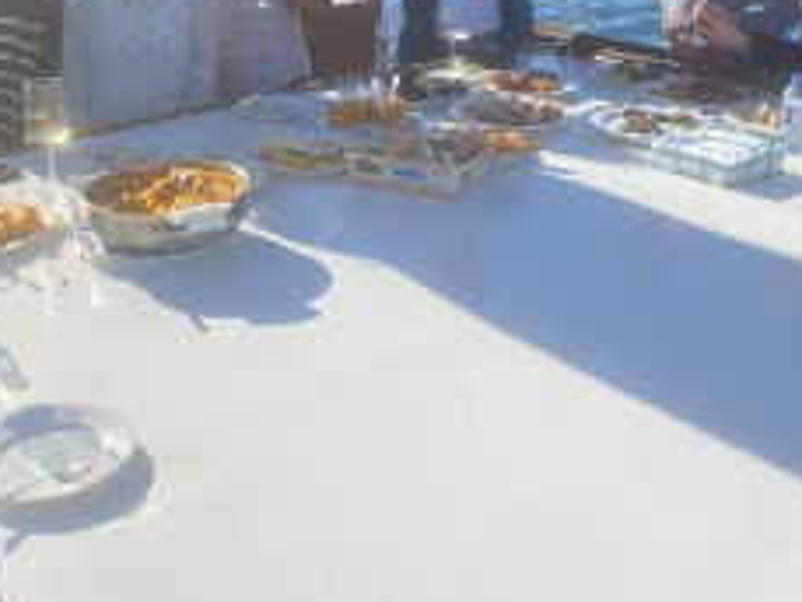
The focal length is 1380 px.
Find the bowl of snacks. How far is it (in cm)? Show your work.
Location: (166, 204)
Opposite edges: (89, 215), (246, 194)
Size in pixels = √((246 - 89)² + (215 - 194)²) = 158 px
True size ≈ 28.3 cm
Depth = focal length · true size / size in pixels = 1380 · 28.3 / 158 = 247.2 cm
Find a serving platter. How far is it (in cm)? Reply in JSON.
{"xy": [772, 127], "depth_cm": 292.6}
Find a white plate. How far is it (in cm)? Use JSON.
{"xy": [47, 453], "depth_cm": 177.2}
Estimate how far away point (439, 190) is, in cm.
265.0
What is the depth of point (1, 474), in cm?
174.5
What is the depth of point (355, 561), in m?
1.60
